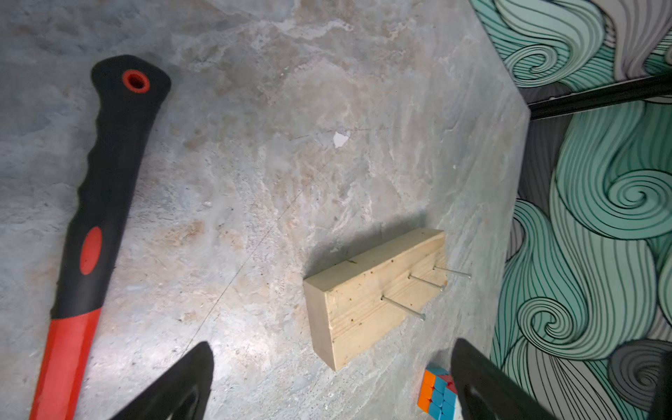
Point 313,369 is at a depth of 0.253 m.
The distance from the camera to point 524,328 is 0.567 m.
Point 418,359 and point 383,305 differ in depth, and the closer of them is point 383,305.
